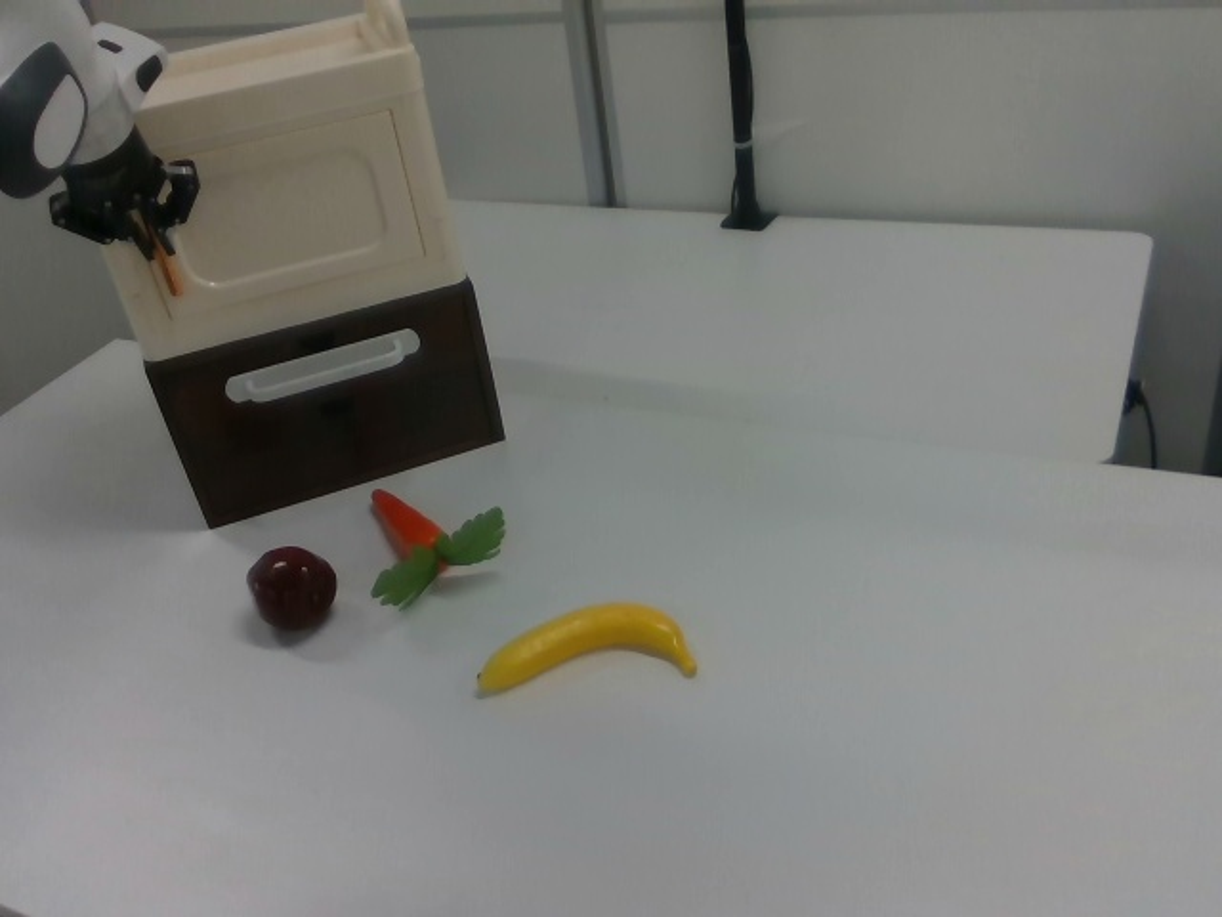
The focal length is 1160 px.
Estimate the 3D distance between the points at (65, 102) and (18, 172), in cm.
6.3
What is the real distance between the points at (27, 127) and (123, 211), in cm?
25.1
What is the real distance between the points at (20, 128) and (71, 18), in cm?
10.6
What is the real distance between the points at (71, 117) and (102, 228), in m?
0.237
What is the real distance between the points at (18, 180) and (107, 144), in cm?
13.3
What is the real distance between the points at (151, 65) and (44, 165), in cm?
18.0
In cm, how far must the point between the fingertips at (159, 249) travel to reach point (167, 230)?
3.7
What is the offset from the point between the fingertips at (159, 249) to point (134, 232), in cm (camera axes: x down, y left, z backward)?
-0.8, 0.5, 4.6
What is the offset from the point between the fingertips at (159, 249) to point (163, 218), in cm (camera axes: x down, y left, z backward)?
-2.0, -2.2, 4.8
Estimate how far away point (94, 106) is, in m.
0.903
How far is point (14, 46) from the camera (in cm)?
79.7
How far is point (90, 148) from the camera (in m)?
0.926
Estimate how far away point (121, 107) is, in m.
0.929
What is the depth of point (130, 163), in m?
0.976
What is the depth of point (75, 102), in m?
0.841
